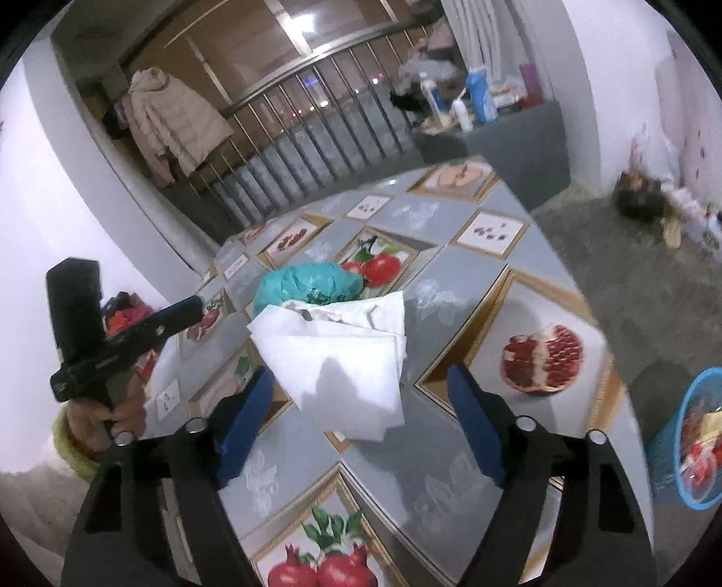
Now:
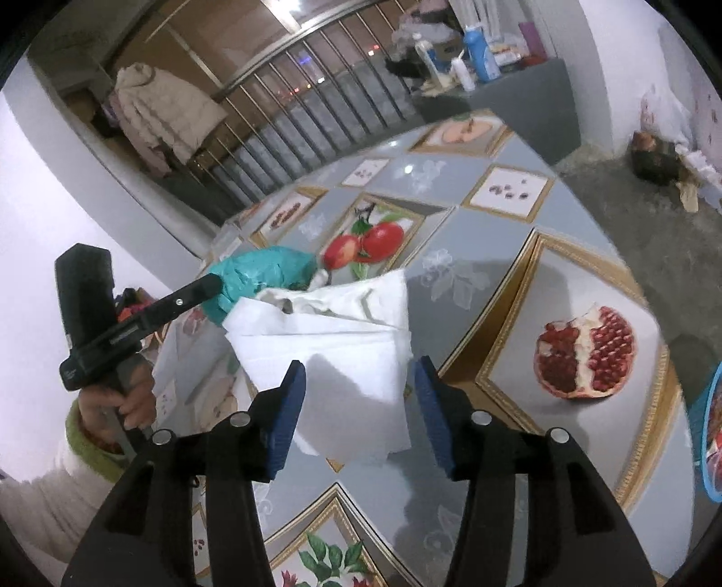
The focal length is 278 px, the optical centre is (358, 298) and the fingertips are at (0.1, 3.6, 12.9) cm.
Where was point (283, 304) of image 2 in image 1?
[303, 313]
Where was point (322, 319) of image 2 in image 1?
[336, 326]
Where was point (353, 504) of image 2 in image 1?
[354, 478]
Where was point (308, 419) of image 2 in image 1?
[318, 408]
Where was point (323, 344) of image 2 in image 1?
[337, 344]
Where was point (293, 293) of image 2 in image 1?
[310, 305]
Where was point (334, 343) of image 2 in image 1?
[345, 344]
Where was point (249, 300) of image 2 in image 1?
[276, 308]
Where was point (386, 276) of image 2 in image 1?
[388, 296]
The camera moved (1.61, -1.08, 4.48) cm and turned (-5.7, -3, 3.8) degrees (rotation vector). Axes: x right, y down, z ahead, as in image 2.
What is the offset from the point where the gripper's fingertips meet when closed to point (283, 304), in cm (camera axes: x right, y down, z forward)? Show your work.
Same point in image 1: (303, 313)
Lens distortion: small
With the camera's turn undone = (303, 313) rotated by (5.7, 3, -3.8) degrees = (318, 288)
Shift in x = 318 - 283 = 35 px
Pixels from centre = 318 - 358 = -40 px
Depth = (focal length * move right - pixels from centre * move ahead) / shift = (278 * 1.61 - (-40) * 4.48) / 35 = (447.58 - (-179.2)) / 35 = 626.78 / 35 = 17.9 cm
Right of the camera: about -5.0 cm
Down from the camera: about 0.4 cm
From the fingertips = (right, down, depth) - fingertips = (-5.0, 0.4, 17.9) - (0.1, 3.6, 12.9) = (-5.1, -3.2, 5.0) cm
Between the fingers? no
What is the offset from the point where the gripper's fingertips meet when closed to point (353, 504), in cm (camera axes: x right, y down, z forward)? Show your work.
Same point in image 1: (354, 478)
Lens distortion: too large to triangulate
Depth by eye: about 12.3 cm
Right of the camera: about -0.3 cm
Down from the camera: about 11.4 cm
From the fingertips = (right, down, depth) - fingertips = (-0.3, 11.4, 12.3) - (0.1, 3.6, 12.9) = (-0.4, 7.8, -0.6) cm
Between the fingers? no
